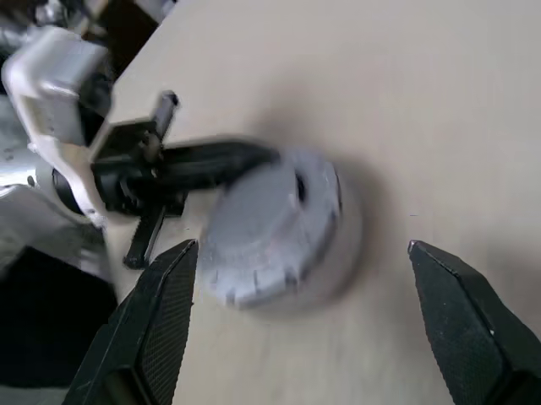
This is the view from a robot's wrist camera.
Q1. point (496,325) further than 0.12 m from cam
A1. no

Q2. Please determine how far apart point (106,153) and point (138,196) are. Reply in plain English.
A2. The distance is about 0.03 m.

Q3. From the camera, how far is point (136,237)? Reply in plain English.
A3. Maybe 0.21 m.

